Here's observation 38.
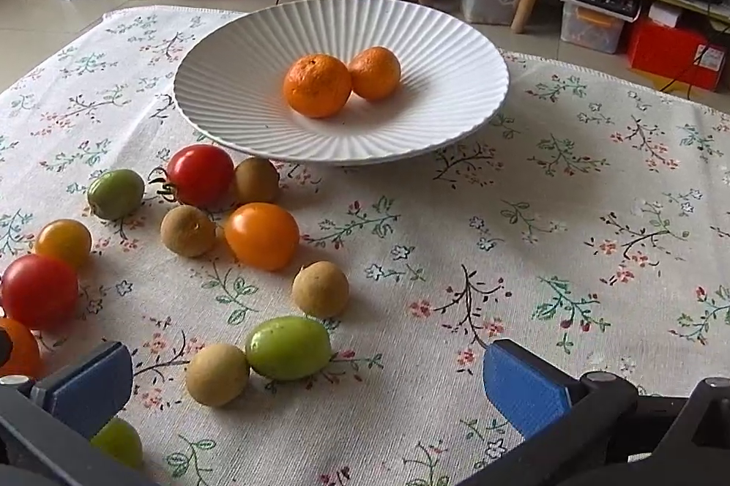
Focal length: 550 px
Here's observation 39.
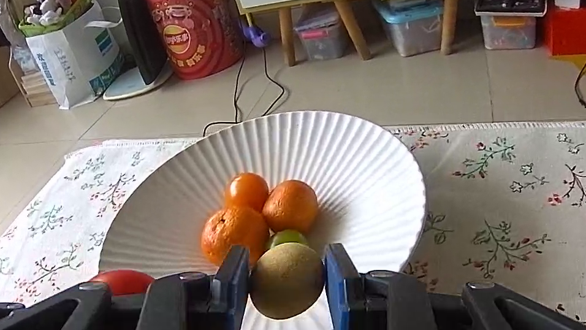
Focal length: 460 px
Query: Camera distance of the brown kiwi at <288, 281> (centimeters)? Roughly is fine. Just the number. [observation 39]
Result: 13
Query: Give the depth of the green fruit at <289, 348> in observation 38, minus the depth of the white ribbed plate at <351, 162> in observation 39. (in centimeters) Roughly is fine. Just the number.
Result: -10
